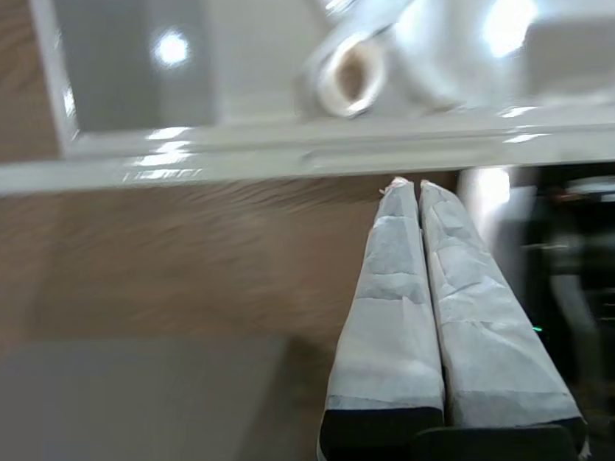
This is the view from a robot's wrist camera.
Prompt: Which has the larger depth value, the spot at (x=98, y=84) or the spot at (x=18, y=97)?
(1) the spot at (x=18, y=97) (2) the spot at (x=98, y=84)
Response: (1) the spot at (x=18, y=97)

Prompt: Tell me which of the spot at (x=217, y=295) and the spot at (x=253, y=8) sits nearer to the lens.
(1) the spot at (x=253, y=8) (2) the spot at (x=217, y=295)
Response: (1) the spot at (x=253, y=8)

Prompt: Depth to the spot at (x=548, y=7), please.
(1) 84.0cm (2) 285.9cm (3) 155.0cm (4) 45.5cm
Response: (4) 45.5cm

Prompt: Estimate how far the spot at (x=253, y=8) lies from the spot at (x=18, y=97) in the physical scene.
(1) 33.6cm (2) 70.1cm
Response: (2) 70.1cm

